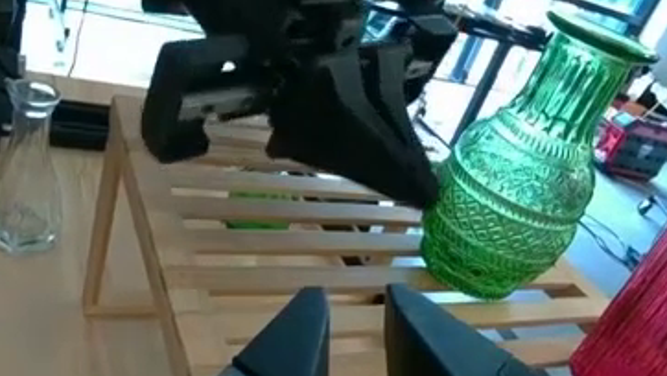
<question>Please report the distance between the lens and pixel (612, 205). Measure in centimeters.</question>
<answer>about 375.4 cm</answer>
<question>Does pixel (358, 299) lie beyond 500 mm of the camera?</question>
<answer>no</answer>
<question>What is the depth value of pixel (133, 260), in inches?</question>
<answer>about 19.3 in</answer>
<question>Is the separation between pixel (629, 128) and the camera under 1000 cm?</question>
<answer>yes</answer>
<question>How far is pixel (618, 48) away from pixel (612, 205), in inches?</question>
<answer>about 152.0 in</answer>
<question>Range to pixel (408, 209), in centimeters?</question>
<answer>about 35.5 cm</answer>
